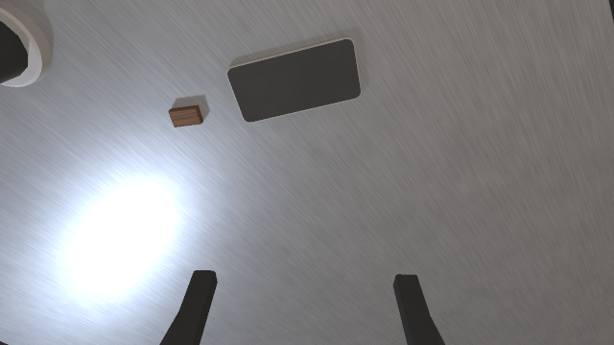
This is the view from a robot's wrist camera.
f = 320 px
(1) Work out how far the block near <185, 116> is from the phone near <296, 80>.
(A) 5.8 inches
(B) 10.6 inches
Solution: A
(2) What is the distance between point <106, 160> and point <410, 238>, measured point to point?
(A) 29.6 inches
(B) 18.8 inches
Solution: B
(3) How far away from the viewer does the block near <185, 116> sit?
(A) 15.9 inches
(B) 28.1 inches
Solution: A
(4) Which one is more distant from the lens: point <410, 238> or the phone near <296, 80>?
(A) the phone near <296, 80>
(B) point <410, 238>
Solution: B
